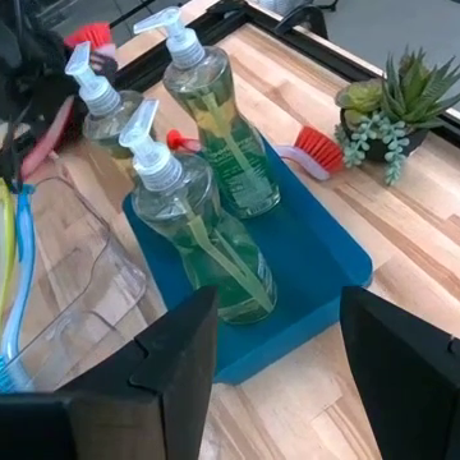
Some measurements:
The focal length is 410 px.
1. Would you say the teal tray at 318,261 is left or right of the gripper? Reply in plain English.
To line up with the teal tray at 318,261, the gripper must shift right.
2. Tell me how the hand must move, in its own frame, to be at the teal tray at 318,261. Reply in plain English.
The TCP reaches the teal tray at 318,261 after a tool-frame translation of 6.7 cm to the right, 13.3 cm down and 30.9 cm forward.
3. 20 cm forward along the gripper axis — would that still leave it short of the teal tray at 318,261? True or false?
true
